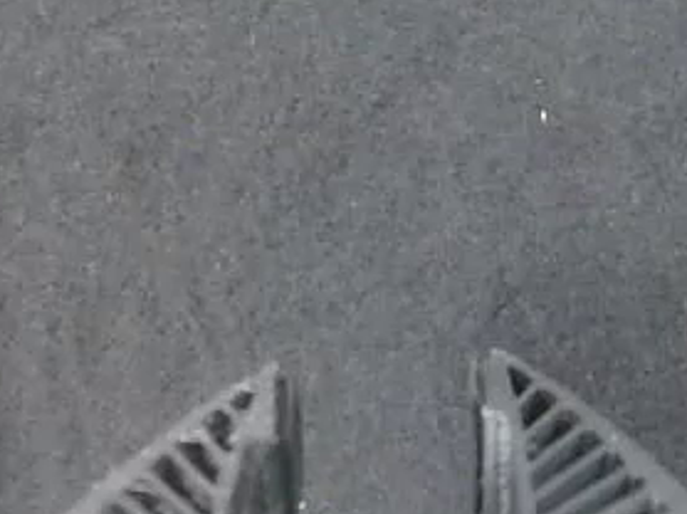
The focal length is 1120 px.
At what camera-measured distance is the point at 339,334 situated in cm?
20.6

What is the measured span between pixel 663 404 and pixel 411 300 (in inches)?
1.91

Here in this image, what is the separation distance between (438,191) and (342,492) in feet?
0.192

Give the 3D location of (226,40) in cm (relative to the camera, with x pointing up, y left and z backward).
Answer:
(4.3, 2.3, -22.6)

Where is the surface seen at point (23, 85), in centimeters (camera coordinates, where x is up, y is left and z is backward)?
(3.5, 6.4, -22.9)

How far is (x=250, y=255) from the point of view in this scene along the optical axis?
0.692ft

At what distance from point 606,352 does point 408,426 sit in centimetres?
3.8

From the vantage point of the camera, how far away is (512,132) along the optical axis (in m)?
0.214

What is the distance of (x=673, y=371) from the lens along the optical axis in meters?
0.198

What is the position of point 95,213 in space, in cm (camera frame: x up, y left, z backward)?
(0.8, 4.8, -22.0)

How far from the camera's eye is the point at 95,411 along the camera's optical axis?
0.207 metres

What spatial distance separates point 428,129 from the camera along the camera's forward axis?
21.6 centimetres

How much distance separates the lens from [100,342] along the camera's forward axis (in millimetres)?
211

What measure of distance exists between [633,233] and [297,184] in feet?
0.208

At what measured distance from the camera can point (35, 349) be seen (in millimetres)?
213

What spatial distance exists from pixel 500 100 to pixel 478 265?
0.114 feet

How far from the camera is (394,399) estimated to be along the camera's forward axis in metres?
0.202

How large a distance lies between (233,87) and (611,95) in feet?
0.242
